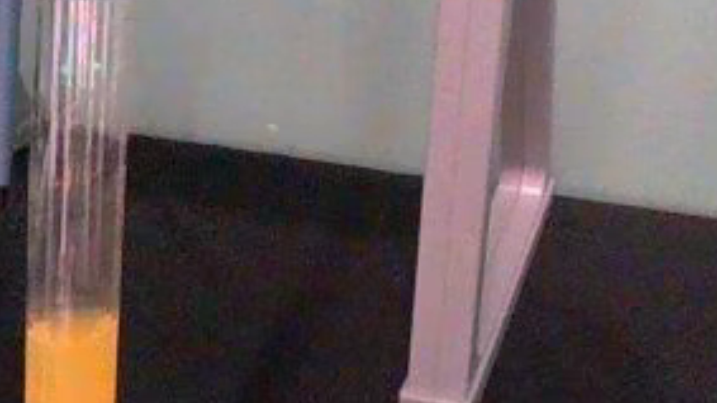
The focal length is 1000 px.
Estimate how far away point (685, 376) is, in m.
0.36
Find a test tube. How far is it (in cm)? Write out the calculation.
Pixel: (79, 130)
Edge pixels: (30, 298), (118, 301)
Span in pixels = √((118 - 30)² + (301 - 298)²) = 88 px
Physical span ≈ 1.8 cm
Depth = focal length × physical span / span in pixels = 1000 × 1.8 / 88 = 20.5 cm
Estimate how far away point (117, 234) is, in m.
0.20
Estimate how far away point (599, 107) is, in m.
0.46
